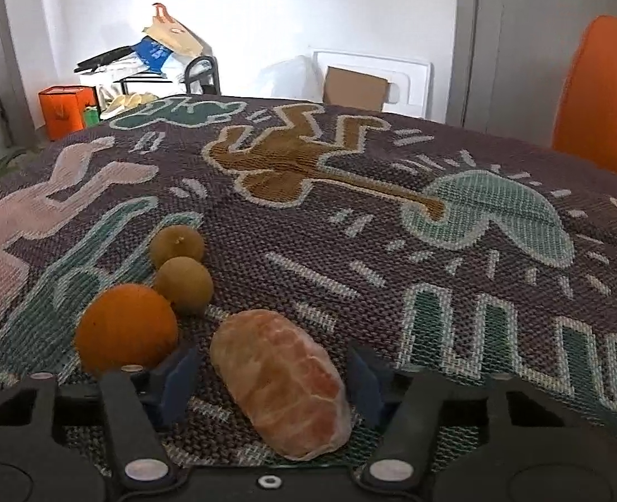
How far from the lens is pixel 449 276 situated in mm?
208

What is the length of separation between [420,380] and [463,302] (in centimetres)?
11.4

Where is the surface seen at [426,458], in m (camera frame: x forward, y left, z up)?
(0.061, -0.020, -0.034)

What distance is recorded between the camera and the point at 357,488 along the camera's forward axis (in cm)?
5.4

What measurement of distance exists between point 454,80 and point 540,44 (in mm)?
372

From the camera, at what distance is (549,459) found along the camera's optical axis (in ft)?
0.18

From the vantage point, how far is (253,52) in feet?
5.34

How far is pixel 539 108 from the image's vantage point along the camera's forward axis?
1.31m

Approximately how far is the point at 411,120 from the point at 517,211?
6.41 inches

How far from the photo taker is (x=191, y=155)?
31.6 centimetres

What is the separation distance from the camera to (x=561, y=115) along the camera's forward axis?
45.5 cm

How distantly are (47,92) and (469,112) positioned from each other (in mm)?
2292

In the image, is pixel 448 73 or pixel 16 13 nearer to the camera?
pixel 448 73

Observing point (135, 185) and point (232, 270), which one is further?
point (135, 185)

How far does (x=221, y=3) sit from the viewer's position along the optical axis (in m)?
1.53

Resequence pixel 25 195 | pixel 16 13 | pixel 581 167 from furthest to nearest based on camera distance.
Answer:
pixel 16 13 → pixel 581 167 → pixel 25 195

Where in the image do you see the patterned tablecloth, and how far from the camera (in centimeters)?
[315,228], 23.9 centimeters

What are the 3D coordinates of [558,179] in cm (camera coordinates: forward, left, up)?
(28.9, -20.2, 5.7)
